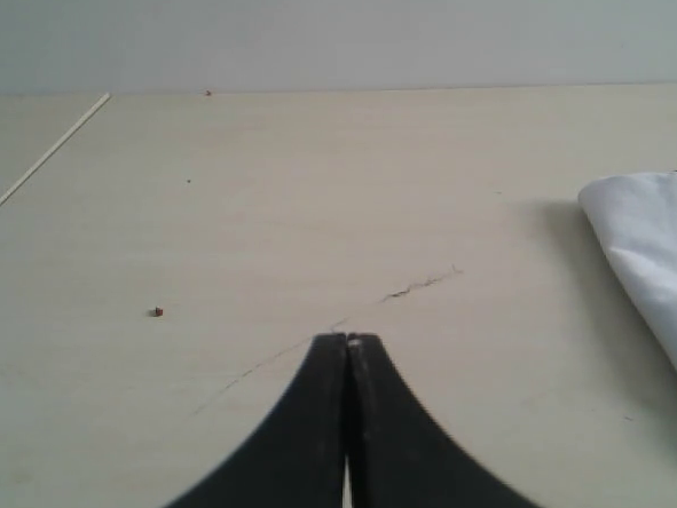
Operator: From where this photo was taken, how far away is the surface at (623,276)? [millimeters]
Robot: About 361 millimeters from the camera.
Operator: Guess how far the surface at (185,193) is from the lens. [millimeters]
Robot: The camera is 499 millimeters from the surface at (185,193).
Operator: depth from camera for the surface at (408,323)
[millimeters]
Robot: 361 millimeters, roughly.
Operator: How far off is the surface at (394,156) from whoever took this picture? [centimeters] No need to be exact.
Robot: The depth is 53 centimeters.
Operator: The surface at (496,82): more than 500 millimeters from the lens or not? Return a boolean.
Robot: true
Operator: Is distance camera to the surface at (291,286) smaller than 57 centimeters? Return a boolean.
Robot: true
